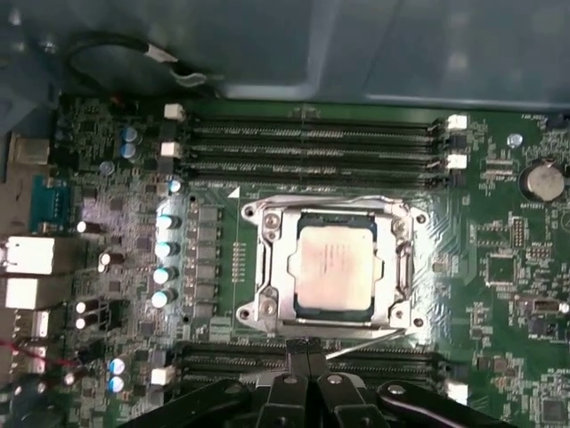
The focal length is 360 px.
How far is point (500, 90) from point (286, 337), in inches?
6.6 in.
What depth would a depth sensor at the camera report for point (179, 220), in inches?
7.7 in.
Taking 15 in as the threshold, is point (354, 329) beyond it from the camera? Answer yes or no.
No.
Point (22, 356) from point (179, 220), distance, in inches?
4.0 in.
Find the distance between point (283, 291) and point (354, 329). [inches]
1.7 in.
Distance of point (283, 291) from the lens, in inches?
7.3 in.
